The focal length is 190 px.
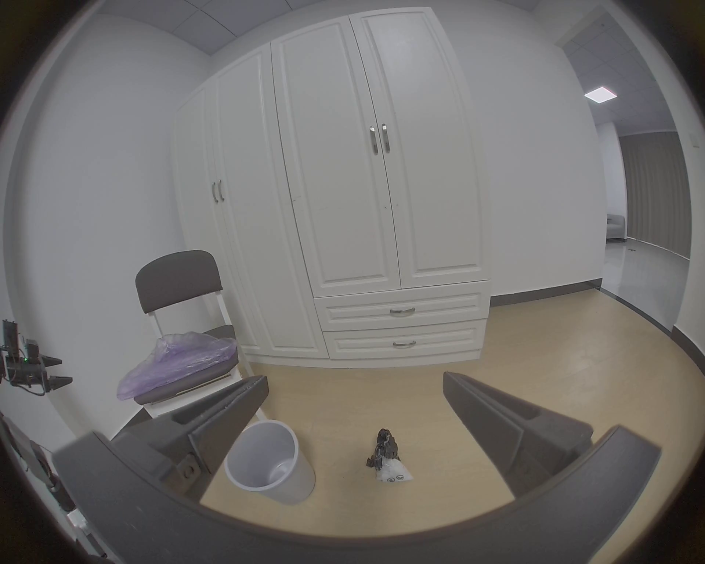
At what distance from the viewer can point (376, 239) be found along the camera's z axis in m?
0.743

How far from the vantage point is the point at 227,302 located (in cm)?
99.7

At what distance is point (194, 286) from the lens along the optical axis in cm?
66.4

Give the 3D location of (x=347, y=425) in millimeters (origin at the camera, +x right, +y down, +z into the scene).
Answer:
(-19, 584, 667)

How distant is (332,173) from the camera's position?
0.682 m

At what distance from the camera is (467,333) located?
2.630ft

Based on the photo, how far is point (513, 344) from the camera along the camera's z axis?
860mm

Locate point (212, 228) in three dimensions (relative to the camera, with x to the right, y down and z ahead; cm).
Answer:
(-74.5, -29.0, 85.3)

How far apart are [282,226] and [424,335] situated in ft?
2.659

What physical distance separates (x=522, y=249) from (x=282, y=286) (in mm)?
1660

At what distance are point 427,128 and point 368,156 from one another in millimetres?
250

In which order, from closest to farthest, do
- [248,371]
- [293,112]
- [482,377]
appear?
[293,112], [482,377], [248,371]

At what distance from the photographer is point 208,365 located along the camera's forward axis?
45.1 centimetres

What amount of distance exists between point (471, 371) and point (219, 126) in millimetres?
1758

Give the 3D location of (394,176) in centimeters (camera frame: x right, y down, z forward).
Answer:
(15.6, -39.6, 65.0)

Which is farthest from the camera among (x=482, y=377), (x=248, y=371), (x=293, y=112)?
(x=248, y=371)

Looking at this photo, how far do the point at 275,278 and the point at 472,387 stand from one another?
92.1cm

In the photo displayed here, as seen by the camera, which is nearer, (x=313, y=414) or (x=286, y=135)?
(x=286, y=135)

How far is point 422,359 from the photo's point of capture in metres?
0.895

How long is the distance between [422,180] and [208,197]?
1.035m

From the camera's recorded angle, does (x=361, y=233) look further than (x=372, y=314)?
No

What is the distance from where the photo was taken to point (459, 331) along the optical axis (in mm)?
805

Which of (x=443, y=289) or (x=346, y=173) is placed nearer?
(x=346, y=173)
